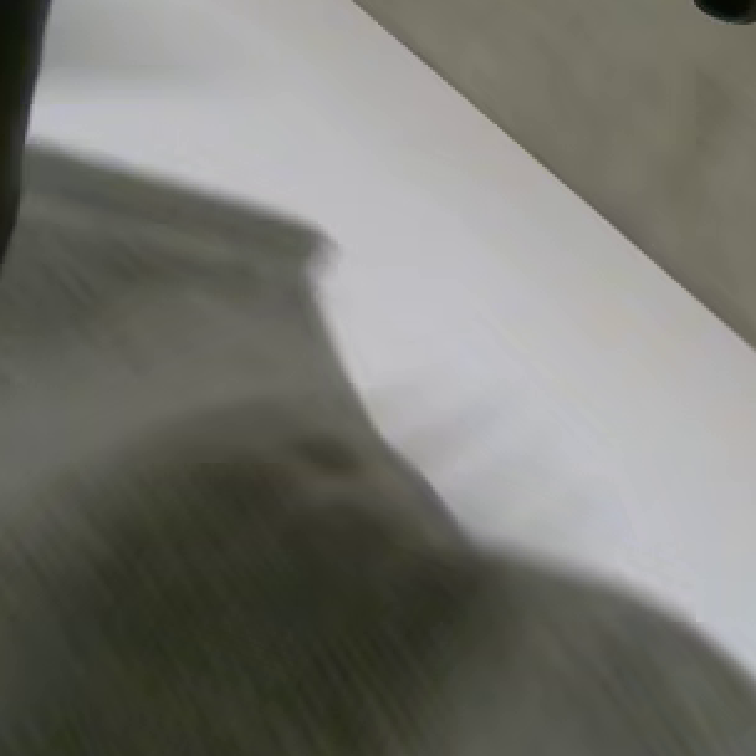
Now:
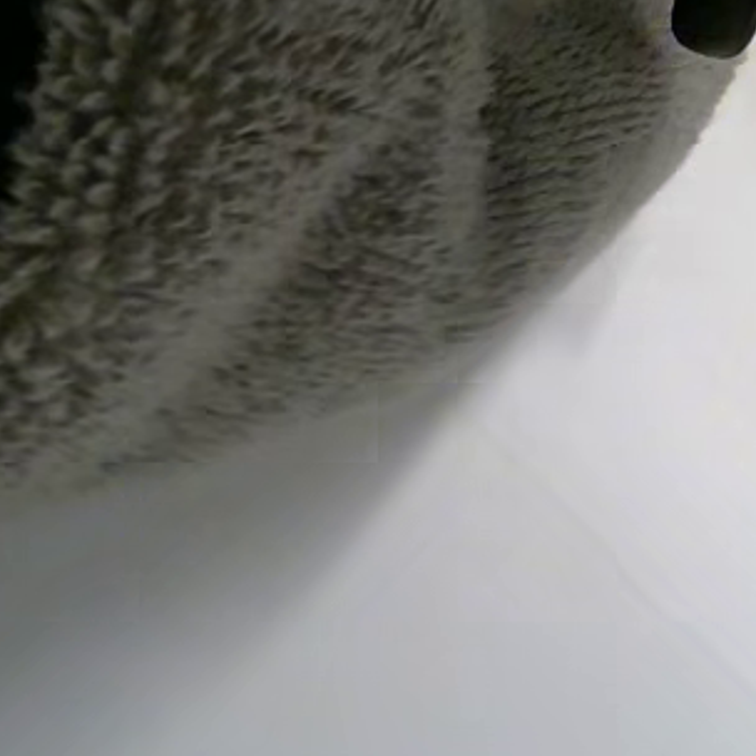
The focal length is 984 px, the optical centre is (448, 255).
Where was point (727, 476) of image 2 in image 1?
out of view
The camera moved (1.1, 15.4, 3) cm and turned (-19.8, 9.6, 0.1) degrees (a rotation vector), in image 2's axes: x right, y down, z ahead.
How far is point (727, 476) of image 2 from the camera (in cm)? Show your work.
Match in image 1: out of view, so can't triangulate
Depth by eye ≈ 20.4 cm
